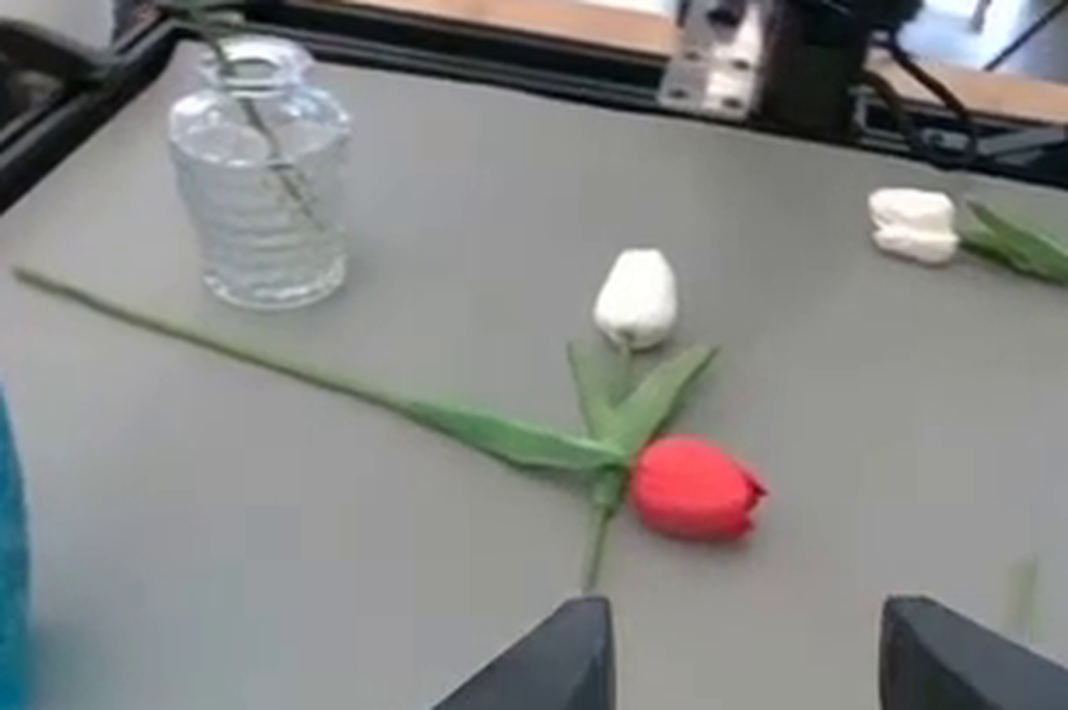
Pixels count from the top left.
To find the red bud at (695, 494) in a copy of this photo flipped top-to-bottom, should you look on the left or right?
Right
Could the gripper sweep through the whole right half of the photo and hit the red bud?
Yes
